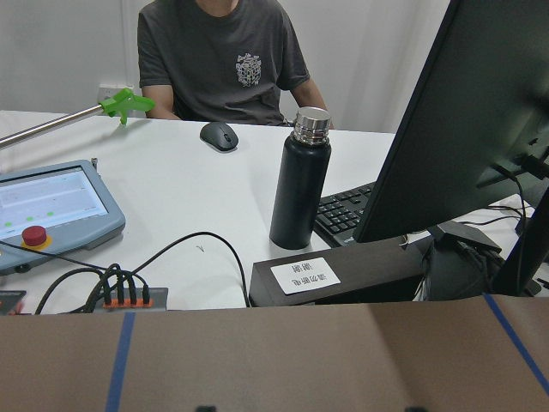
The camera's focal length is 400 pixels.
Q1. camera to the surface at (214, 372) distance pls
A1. 34.8 centimetres.

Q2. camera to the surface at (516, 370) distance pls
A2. 39.1 centimetres.

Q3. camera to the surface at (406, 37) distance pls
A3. 192.2 centimetres.

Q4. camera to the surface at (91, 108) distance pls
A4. 81.0 centimetres.

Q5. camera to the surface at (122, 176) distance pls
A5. 76.1 centimetres.

